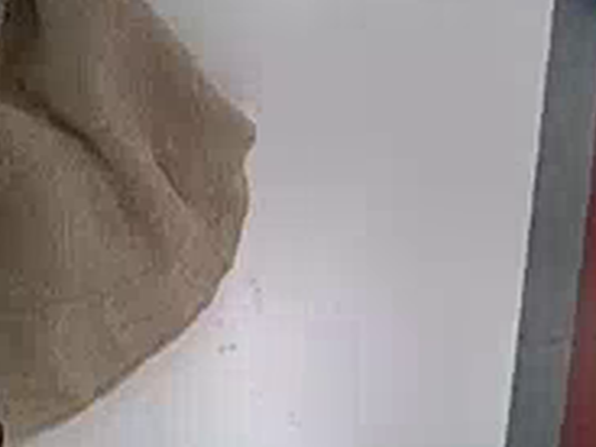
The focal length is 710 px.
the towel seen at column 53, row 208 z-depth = 280 mm
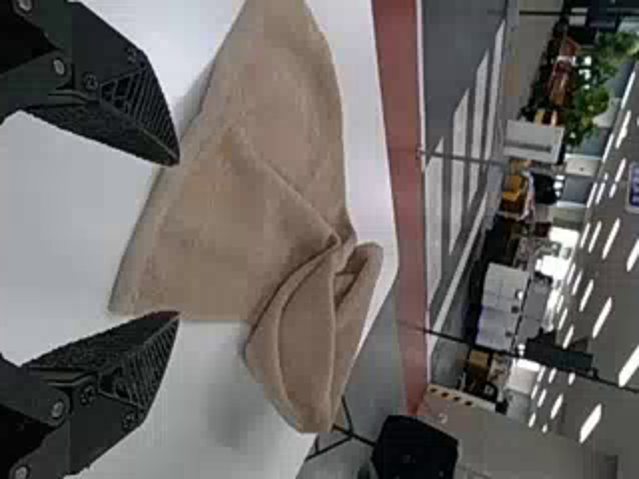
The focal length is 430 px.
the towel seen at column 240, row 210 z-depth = 407 mm
